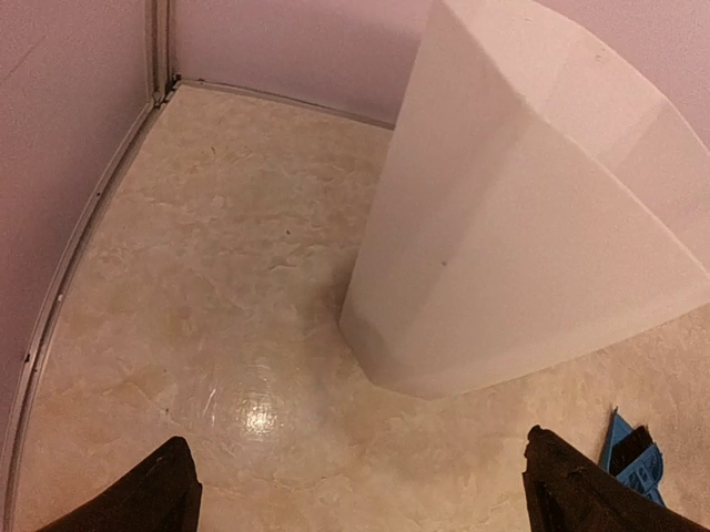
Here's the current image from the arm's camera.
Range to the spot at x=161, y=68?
around 451 mm

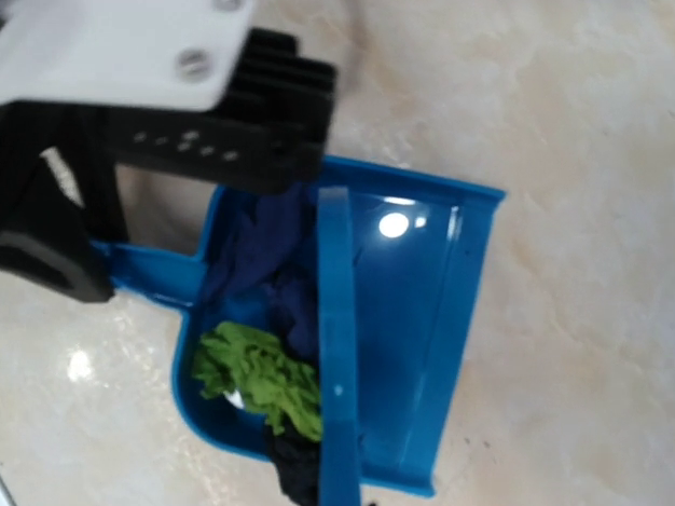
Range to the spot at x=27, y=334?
around 219 mm

